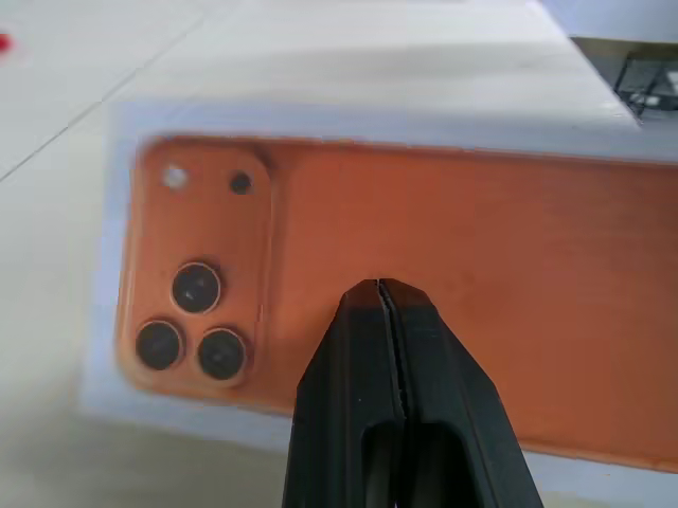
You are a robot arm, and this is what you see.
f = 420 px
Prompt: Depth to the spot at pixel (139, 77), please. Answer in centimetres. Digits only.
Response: 35.6

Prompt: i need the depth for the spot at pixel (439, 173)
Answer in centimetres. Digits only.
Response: 10.4

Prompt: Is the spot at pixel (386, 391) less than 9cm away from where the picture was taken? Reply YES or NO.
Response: YES.

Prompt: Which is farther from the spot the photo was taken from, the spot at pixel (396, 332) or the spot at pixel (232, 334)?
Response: spot at pixel (232, 334)

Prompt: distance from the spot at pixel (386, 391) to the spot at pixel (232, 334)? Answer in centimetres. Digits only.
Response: 5.9

